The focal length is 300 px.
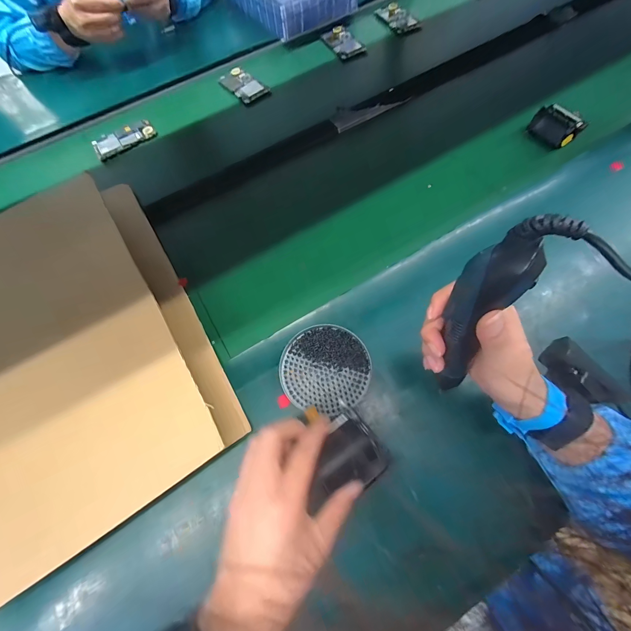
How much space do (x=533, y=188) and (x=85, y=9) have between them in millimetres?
926

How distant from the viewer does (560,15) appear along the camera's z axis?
654 millimetres

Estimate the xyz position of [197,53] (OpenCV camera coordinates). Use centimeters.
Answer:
(-32.8, -72.9, 83.2)

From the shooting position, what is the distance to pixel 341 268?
462 millimetres

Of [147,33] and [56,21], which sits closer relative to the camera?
[56,21]

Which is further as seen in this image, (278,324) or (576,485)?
(278,324)

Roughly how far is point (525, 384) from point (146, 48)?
3.991 ft

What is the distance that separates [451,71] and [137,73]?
82.7 centimetres

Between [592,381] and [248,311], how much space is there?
1.363 feet

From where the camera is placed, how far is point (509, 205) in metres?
0.473

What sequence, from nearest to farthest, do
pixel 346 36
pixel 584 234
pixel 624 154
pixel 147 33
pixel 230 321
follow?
pixel 584 234
pixel 230 321
pixel 624 154
pixel 346 36
pixel 147 33

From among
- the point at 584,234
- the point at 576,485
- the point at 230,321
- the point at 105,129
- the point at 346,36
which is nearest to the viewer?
the point at 584,234

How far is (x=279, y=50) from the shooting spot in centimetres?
68.5

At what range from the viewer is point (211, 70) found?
0.688 meters

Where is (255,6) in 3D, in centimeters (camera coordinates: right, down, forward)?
(-14.6, -74.9, 72.4)

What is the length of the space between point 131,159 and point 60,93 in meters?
0.485

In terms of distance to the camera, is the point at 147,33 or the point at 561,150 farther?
the point at 147,33

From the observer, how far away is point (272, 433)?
270 millimetres

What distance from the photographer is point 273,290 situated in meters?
0.477

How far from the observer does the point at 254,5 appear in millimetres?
726

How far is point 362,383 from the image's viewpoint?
37.6 cm

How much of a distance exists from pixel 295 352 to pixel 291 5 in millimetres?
771

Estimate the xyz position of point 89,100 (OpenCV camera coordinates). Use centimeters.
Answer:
(-64.7, -61.5, 85.6)
